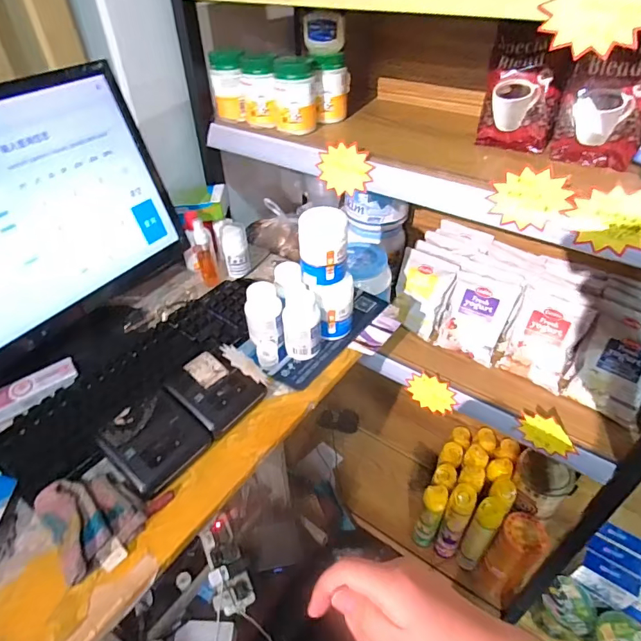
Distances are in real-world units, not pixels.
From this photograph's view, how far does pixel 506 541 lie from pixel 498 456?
0.20 metres

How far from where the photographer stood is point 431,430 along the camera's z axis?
1.39 metres

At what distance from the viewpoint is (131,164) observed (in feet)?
2.27

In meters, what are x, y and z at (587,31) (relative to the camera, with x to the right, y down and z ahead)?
(0.265, -0.287, 0.437)

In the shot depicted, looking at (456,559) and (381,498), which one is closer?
(456,559)

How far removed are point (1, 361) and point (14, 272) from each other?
161 mm

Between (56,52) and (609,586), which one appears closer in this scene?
(56,52)

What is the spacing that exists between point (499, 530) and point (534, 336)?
1.858ft

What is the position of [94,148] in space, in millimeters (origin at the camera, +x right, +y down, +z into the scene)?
(-332, -253, 644)

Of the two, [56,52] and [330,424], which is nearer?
[56,52]

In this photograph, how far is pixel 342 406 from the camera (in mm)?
1609

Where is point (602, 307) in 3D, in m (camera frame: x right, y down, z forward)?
(0.514, -0.023, 0.801)

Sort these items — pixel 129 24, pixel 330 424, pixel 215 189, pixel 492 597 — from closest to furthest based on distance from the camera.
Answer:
pixel 129 24
pixel 215 189
pixel 492 597
pixel 330 424

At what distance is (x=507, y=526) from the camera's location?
1103mm

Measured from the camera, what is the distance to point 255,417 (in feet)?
1.99

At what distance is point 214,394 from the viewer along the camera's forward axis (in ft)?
1.90

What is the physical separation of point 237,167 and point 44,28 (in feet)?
1.49

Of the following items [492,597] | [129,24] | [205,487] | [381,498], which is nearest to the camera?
[205,487]

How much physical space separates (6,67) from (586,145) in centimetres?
80.0

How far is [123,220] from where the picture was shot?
69.4cm

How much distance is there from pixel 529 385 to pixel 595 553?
0.60m

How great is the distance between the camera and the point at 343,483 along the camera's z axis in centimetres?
145.3

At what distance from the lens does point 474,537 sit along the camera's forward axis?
1136 mm
